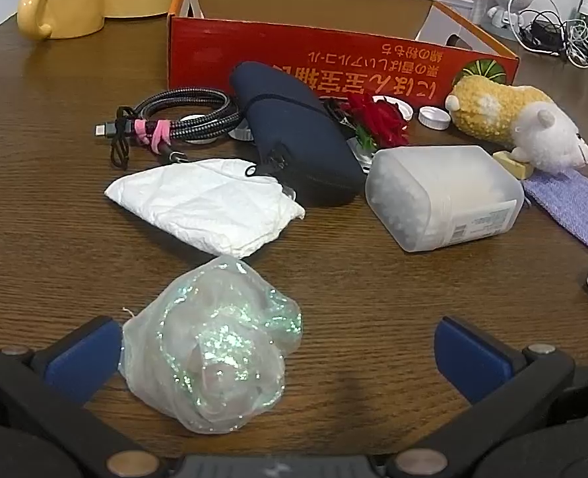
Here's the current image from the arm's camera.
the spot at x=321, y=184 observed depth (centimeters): 28.4
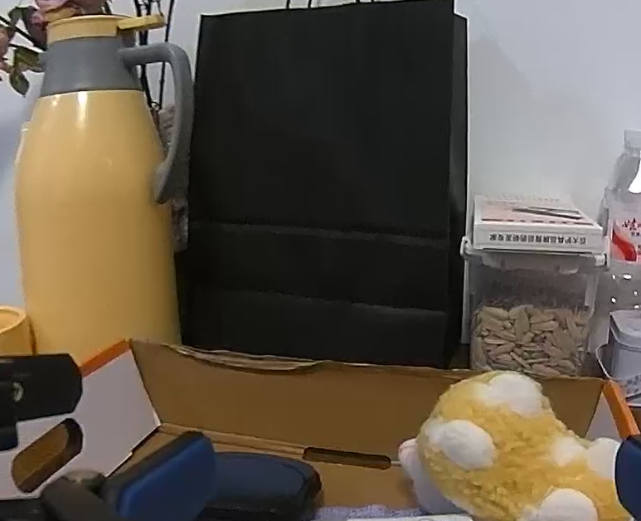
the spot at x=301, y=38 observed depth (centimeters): 52.7
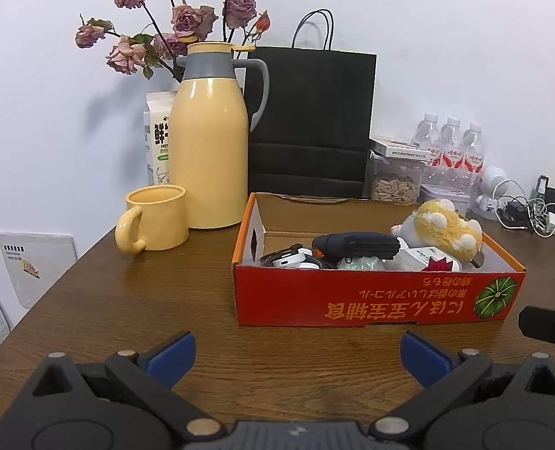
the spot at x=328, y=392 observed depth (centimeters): 23.4
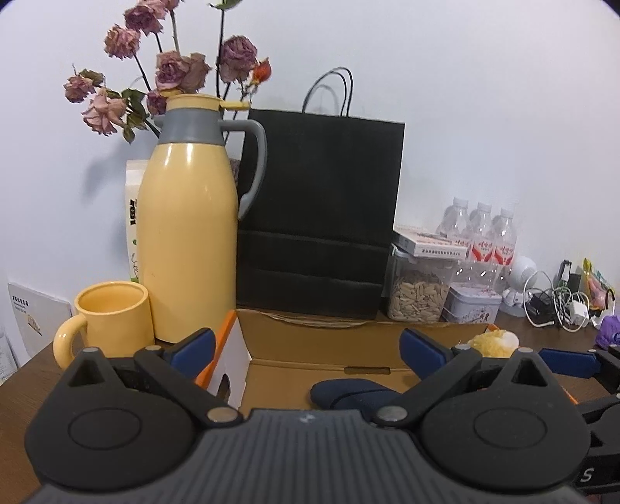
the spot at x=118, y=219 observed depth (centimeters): 56.8
